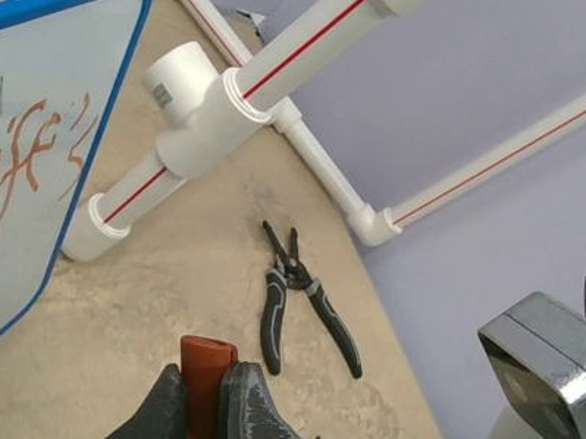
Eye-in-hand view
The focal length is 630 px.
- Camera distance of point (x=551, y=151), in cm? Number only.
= 67.7
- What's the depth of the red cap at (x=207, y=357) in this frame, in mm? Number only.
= 132
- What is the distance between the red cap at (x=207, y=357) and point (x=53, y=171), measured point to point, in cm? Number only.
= 17.4
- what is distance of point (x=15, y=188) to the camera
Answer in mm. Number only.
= 248
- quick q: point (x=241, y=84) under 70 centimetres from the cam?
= yep
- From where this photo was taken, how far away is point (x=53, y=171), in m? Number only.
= 0.274
